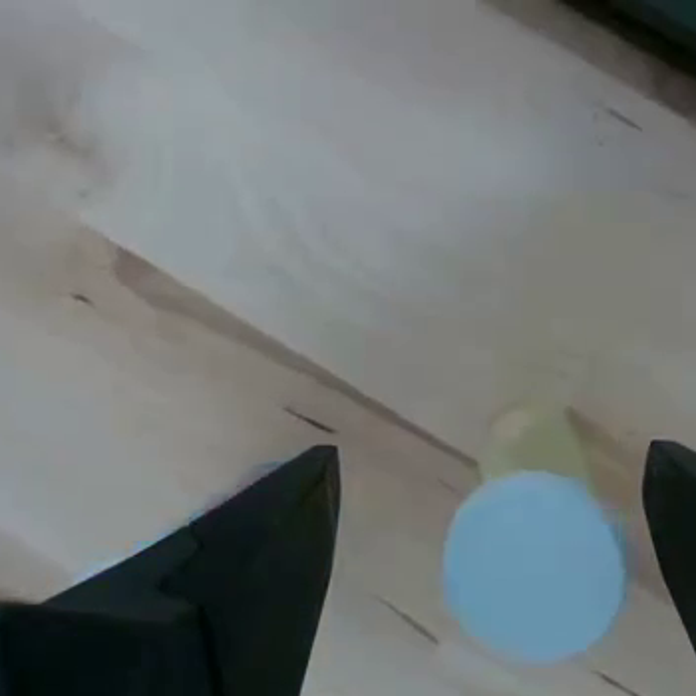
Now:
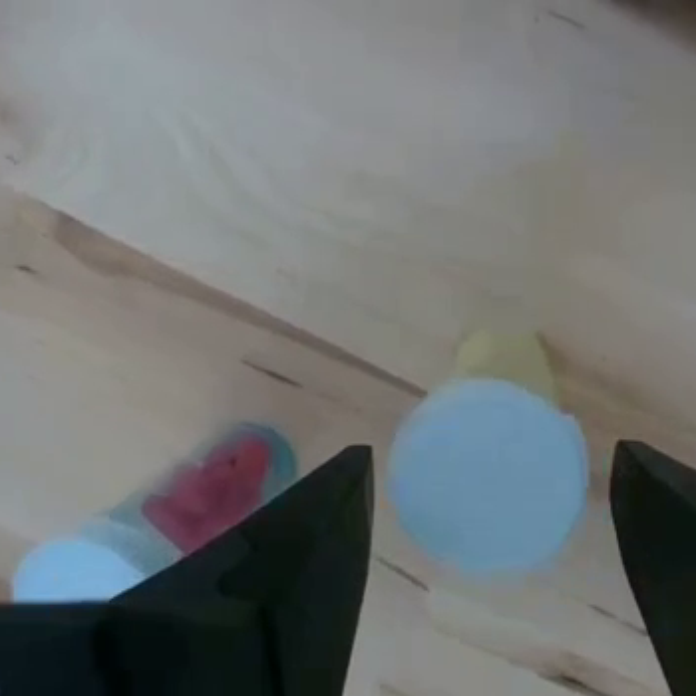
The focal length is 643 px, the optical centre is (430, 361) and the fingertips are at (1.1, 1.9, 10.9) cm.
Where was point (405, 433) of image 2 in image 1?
[463, 510]
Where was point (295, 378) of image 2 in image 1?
[332, 426]
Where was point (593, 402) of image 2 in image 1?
[618, 475]
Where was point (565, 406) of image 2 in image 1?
[596, 485]
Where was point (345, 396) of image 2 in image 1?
[380, 450]
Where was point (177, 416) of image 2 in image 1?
[213, 455]
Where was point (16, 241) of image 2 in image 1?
[74, 270]
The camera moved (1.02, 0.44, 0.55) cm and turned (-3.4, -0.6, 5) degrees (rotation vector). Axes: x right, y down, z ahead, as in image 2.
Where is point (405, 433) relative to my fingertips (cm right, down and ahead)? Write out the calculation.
Same point in image 1: (463, 510)
Lens distortion: small
With the camera's turn undone = (463, 510) rotated by (3.4, 0.6, -5) degrees = (480, 467)
Shift in x = 480 - 405 = 75 px
Pixels from centre = 480 - 430 = 50 px
Depth = (focal length * move right - pixels from centre * move ahead) / shift = (643 * 1.02 - 50 * 0.55) / 75 = (655.86 - 27.5) / 75 = 628.36 / 75 = 8.4 cm
Right of the camera = (x - centre x) * depth / focal length = (405 - 430) * 8.4 / 643 = -0.3 cm
Down from the camera = (y - centre y) * depth / focal length = (433 - 361) * 8.4 / 643 = 0.9 cm
Offset = (right, down, depth) - fingertips = (-0.3, 0.9, 8.4) - (1.1, 1.9, 10.9) = (-1.4, -1.0, -2.5) cm
Between the fingers? maybe
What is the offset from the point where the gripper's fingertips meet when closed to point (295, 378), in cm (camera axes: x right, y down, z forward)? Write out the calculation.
Same point in image 1: (332, 426)
Lens distortion: small
With the camera's turn undone = (332, 426) rotated by (3.4, 0.6, -5) degrees = (344, 396)
Shift in x = 344 - 295 = 49 px
Pixels from centre = 344 - 430 = -86 px
Depth = (focal length * move right - pixels from centre * move ahead) / shift = (643 * 1.02 - (-86) * 0.55) / 49 = (655.86 - (-47.3)) / 49 = 703.16 / 49 = 14.4 cm
Right of the camera = (x - centre x) * depth / focal length = (295 - 430) * 14.4 / 643 = -3.0 cm
Down from the camera = (y - centre y) * depth / focal length = (378 - 361) * 14.4 / 643 = 0.4 cm
Offset = (right, down, depth) - fingertips = (-3.0, 0.4, 14.4) - (1.1, 1.9, 10.9) = (-4.1, -1.5, 3.5) cm
Between the fingers? no
